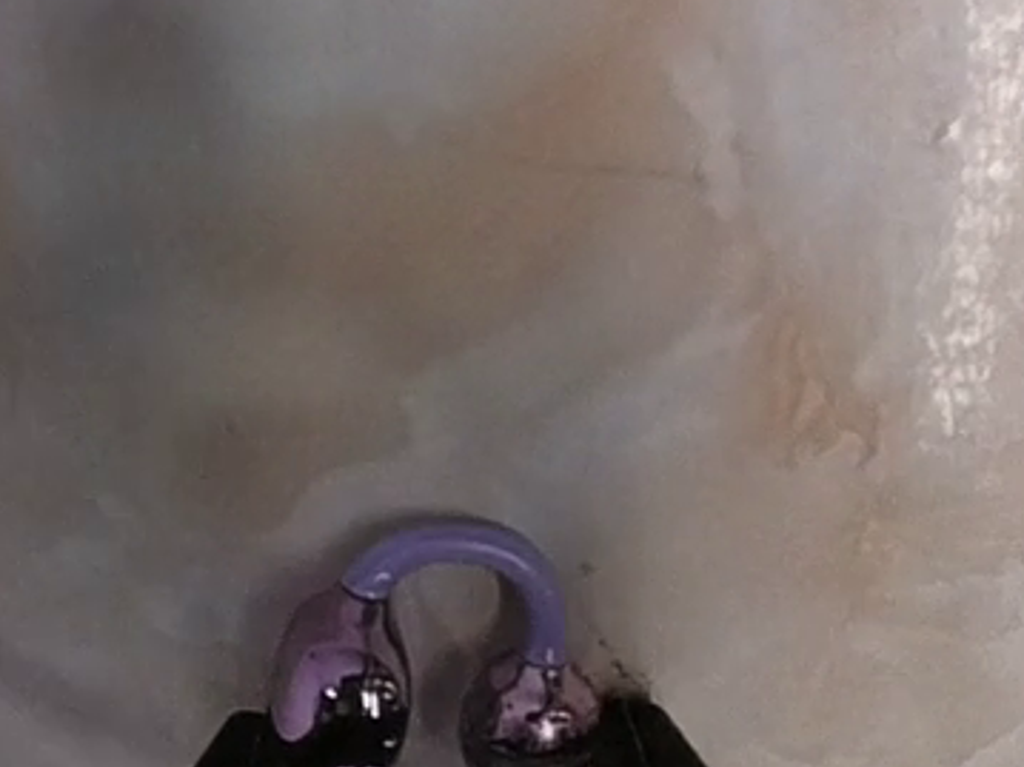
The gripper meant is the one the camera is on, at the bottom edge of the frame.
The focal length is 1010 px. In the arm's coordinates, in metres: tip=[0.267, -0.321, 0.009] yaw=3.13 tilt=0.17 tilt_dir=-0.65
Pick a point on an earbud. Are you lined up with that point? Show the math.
Earbud: pixel (343, 665)
Going straight down, the gripper lands at: (443, 750)
Offset right in the image ≈ -0.008 m
Offset up in the image ≈ 0.016 m
Image right, in the arm's axes = (cos(yaw), sin(yaw)) = (cos(3.13), sin(3.13)) = (-1.000, 0.012)
Image up, in the arm's axes = (-sin(yaw), cos(yaw)) = (-0.012, -1.000)
Move = offset right × image right + offset up × image up = -0.008 × (-1.000, 0.012) + 0.016 × (-0.012, -1.000) = (0.008, -0.016) m
Goal = tip + move = (0.267, -0.321) + (0.008, -0.016) = (0.275, -0.337) m
Distance to move = √(0.008² + (-0.016)²) = 0.018 m
Lined up (within 0.02 m)? 0.018 < 0.02, so yes
